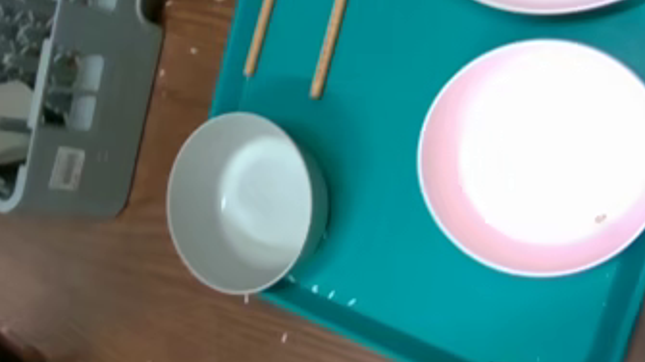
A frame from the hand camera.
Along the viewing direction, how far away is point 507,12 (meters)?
0.381 metres

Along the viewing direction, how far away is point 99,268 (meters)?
0.546 metres

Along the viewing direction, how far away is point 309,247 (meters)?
0.408 metres

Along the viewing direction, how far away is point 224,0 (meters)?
0.488 metres

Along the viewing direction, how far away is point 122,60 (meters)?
0.489 metres

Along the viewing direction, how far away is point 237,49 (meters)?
0.466 metres

